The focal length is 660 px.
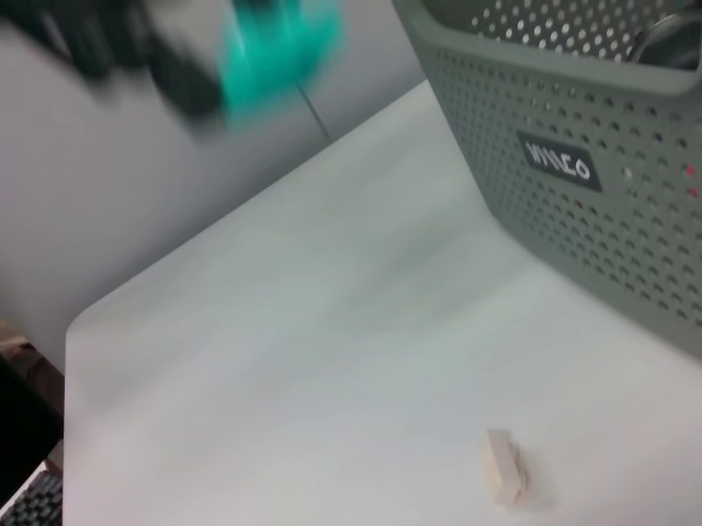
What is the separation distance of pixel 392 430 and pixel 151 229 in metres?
0.436

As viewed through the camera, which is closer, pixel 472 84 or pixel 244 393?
pixel 472 84

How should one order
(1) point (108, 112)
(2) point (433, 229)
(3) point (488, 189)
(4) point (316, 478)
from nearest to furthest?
(4) point (316, 478) < (3) point (488, 189) < (2) point (433, 229) < (1) point (108, 112)

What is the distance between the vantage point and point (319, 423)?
402 mm

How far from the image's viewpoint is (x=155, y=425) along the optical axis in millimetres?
483

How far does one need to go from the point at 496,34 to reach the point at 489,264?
155 mm

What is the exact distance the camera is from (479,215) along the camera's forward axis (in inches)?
19.15

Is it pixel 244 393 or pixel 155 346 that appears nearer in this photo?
pixel 244 393

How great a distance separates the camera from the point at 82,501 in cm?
45.6

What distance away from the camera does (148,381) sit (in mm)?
533

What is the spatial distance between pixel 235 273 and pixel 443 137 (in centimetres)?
22.7

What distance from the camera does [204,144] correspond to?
69.7 cm

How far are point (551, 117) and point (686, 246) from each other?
75mm

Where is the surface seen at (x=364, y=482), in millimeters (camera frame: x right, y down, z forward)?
(4, 114, 352)

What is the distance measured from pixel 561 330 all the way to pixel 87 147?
49.6 cm

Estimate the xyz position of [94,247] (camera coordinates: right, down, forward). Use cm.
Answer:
(-27.3, -2.0, 69.5)

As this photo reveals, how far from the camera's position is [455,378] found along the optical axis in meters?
0.377

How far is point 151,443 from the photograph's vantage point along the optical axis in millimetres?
468

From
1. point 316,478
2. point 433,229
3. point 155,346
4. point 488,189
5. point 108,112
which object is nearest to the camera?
point 316,478

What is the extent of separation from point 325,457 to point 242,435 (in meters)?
0.074

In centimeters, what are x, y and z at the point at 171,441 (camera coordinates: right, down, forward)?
(-12.8, 12.1, 46.0)

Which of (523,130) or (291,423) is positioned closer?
(523,130)

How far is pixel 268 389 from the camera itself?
45.1 cm
